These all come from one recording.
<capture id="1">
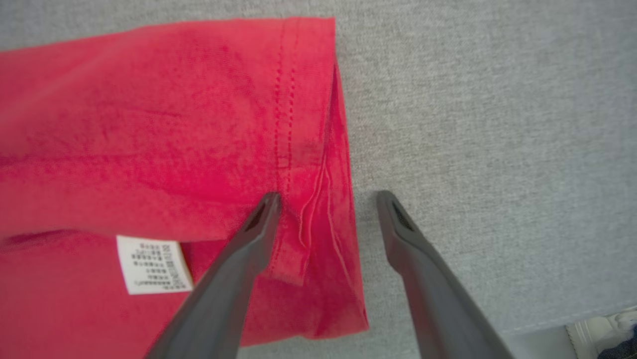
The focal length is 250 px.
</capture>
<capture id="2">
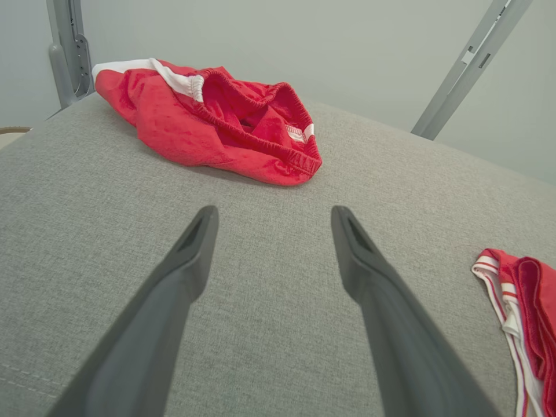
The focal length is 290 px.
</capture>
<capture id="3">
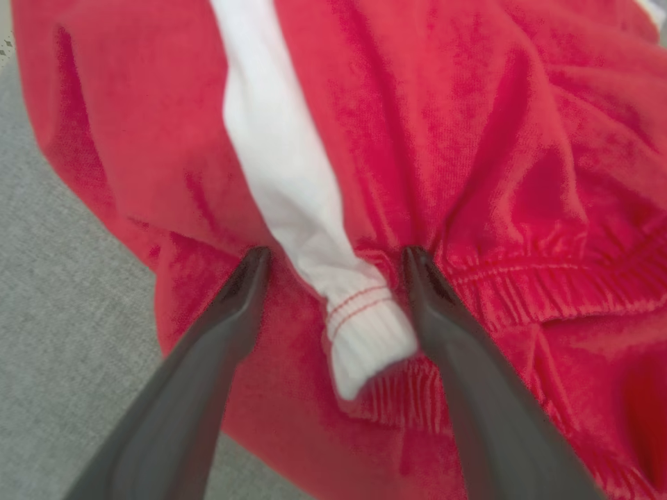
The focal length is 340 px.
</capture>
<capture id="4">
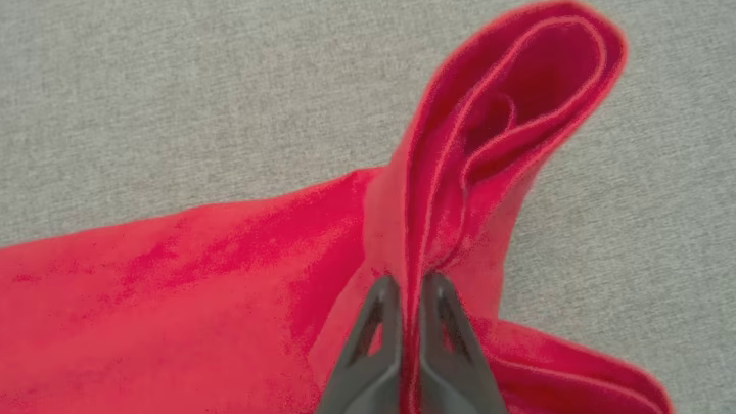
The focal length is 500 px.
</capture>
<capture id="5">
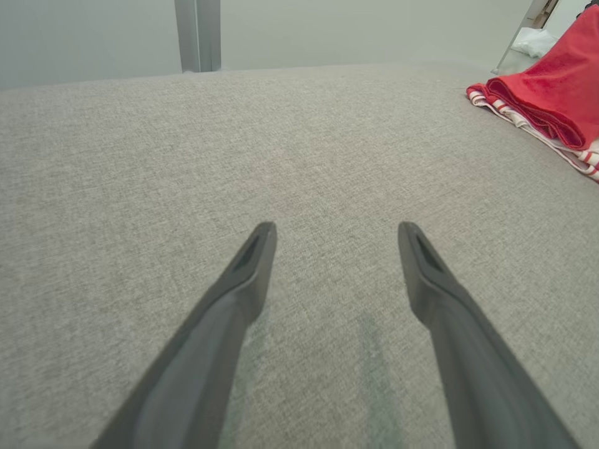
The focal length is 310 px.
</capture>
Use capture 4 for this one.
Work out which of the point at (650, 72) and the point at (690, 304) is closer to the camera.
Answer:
The point at (690, 304)
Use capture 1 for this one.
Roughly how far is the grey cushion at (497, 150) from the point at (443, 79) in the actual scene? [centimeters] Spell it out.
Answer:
Four centimetres
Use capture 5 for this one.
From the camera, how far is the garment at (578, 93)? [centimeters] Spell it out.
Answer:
Twenty-eight centimetres
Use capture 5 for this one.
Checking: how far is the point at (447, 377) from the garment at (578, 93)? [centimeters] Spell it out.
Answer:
Thirty-eight centimetres
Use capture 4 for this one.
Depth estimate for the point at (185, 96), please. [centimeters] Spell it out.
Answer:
Twenty-one centimetres
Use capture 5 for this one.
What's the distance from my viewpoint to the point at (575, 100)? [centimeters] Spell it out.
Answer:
Twenty-nine centimetres
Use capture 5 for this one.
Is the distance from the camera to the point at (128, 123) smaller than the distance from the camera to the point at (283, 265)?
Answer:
No
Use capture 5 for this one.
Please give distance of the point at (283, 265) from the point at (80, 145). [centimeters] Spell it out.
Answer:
Fourteen centimetres
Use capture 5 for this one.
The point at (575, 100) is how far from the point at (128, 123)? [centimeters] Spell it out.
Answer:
Forty-two centimetres
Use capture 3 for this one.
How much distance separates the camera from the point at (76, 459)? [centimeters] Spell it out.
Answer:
Ten centimetres
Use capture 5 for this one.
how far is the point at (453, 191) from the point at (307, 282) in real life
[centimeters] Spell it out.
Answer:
Thirteen centimetres
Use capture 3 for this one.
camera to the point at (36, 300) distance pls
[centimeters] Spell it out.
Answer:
Eleven centimetres
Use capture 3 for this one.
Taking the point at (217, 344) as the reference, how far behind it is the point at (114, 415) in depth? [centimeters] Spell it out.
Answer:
Three centimetres
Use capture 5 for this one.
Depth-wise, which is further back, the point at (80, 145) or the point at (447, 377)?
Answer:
The point at (80, 145)
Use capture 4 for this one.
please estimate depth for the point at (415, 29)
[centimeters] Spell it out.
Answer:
Twenty-one centimetres
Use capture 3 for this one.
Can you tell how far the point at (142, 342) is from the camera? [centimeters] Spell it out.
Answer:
Ten centimetres
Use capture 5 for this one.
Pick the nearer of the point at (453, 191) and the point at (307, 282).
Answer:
The point at (307, 282)
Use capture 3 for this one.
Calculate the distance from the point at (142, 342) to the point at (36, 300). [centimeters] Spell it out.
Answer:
Four centimetres
